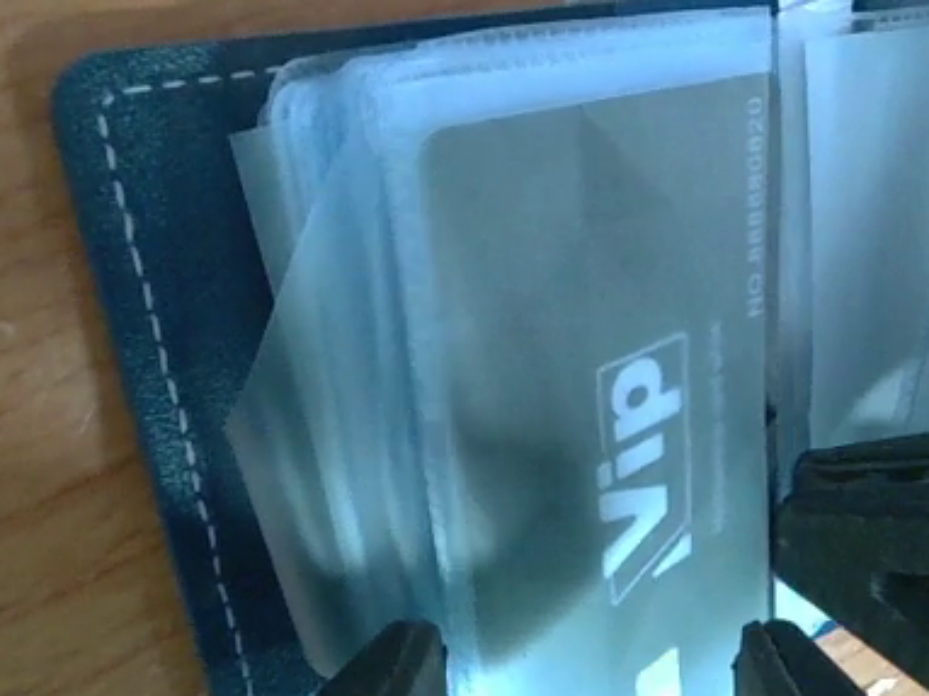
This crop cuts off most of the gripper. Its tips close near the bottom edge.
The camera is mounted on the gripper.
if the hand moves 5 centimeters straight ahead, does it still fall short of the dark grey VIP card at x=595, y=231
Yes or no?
No.
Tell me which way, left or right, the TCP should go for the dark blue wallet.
Left.
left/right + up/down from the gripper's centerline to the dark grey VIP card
Right: 0.1 centimeters, up: 4.0 centimeters.
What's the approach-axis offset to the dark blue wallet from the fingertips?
Approx. 0.8 centimeters.
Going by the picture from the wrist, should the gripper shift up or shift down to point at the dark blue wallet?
Up.
